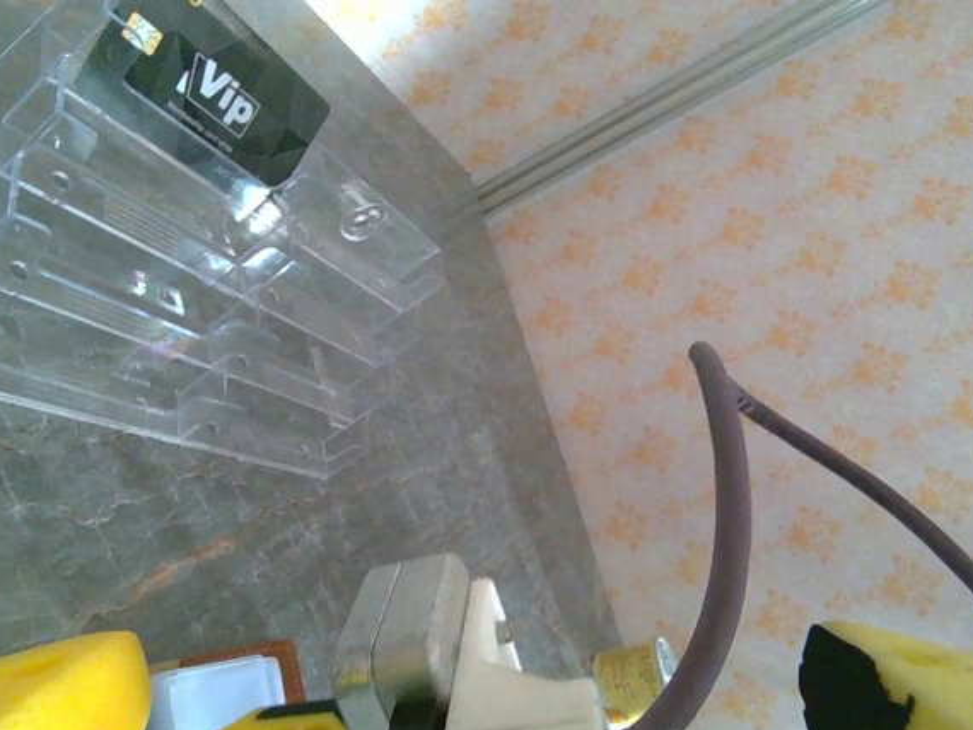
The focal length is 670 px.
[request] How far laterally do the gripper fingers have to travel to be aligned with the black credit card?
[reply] left: 4.1 in
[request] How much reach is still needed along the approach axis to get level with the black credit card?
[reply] 7.2 in
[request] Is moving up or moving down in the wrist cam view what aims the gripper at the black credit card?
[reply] up
